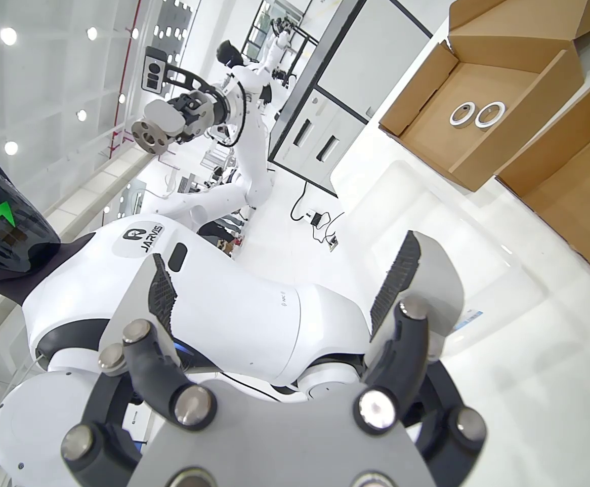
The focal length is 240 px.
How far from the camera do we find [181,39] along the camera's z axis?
16.995ft

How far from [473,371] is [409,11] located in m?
1.11

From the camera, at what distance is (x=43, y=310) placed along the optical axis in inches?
12.52

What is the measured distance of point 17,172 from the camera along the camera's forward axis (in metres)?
3.57

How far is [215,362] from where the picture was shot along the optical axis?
0.42 metres

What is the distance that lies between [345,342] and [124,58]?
7.12 metres

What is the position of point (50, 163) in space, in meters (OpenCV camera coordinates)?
(-4.606, -1.502, 4.183)

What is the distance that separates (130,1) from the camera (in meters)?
4.14

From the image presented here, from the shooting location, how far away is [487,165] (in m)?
0.36

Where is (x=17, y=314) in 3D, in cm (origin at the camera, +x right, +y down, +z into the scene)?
(-394.6, 101.6, 310.0)

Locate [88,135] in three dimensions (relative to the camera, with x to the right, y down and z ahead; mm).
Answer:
(-4447, -2312, 4871)

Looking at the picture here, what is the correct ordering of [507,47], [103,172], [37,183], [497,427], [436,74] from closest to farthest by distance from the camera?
[497,427] → [507,47] → [436,74] → [37,183] → [103,172]

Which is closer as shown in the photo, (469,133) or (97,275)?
(97,275)

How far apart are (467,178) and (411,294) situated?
0.40 m

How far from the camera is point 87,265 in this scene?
1.145 ft

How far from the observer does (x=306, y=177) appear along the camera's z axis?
1.15 m

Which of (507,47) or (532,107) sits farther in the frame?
(507,47)

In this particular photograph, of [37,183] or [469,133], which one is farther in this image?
[37,183]

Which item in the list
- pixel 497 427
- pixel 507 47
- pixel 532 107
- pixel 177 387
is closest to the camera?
pixel 177 387

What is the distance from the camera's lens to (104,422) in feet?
0.19

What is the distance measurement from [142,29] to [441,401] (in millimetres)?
7186

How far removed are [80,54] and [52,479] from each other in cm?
601.1

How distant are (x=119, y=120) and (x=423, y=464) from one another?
7.74 meters
